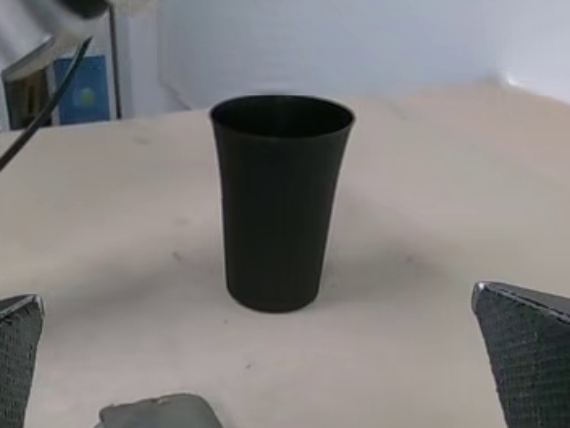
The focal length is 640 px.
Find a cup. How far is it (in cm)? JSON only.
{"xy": [281, 204], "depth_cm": 33.9}
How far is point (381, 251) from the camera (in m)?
0.42
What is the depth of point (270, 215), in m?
0.34
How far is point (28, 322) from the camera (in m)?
0.10
